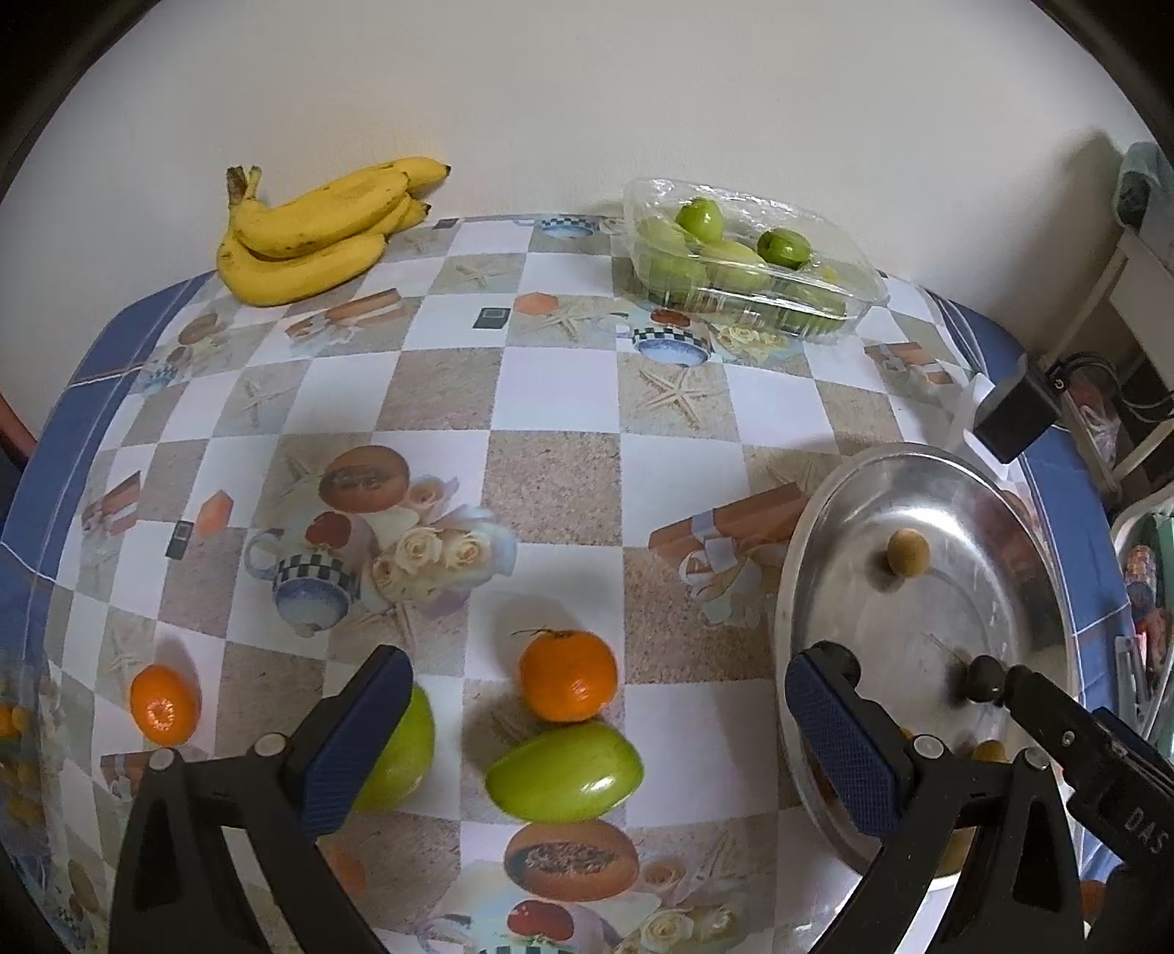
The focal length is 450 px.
true width of the mandarin: 3.5 centimetres.
the mandarin depth value: 14.6 centimetres.
3D distance between the tabletop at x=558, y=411 and the green fruit at x=565, y=770: 17.2 centimetres.
